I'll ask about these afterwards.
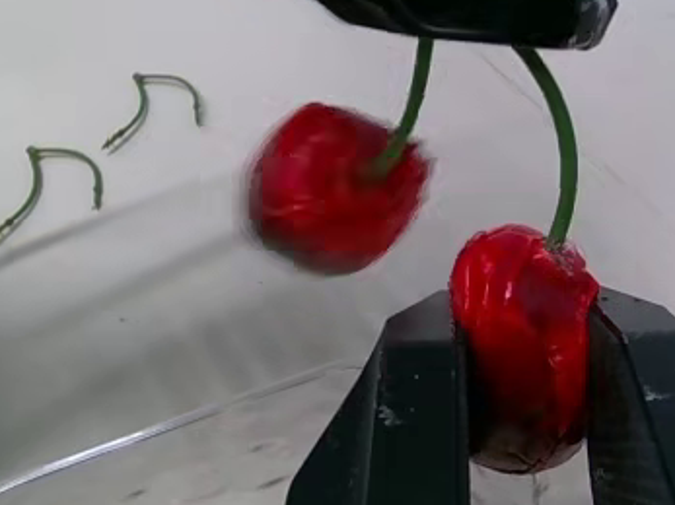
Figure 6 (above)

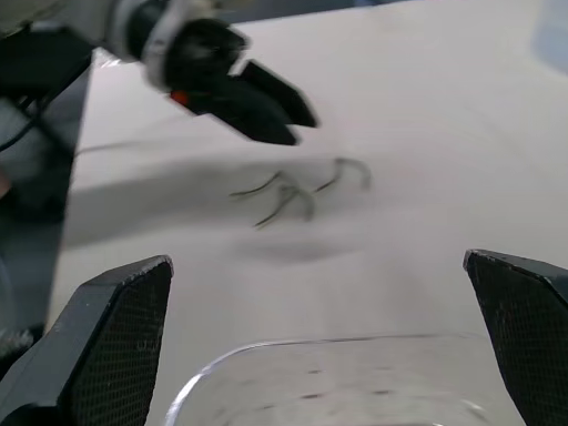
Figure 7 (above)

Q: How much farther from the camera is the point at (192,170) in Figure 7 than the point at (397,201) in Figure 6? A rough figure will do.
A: 281mm
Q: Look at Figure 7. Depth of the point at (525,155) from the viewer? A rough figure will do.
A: Approximately 379mm
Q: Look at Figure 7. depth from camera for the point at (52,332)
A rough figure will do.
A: Approximately 64mm
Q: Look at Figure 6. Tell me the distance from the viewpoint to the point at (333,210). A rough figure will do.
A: Approximately 104mm
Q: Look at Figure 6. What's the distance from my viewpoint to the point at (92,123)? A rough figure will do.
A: Approximately 357mm
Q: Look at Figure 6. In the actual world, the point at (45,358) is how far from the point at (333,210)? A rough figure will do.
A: Approximately 214mm
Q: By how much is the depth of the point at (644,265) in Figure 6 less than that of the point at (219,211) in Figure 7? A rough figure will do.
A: 48mm
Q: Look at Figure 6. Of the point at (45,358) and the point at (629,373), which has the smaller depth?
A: The point at (629,373)
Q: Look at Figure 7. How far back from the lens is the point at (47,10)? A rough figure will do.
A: Approximately 298mm
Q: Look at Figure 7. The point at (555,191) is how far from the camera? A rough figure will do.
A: Approximately 344mm
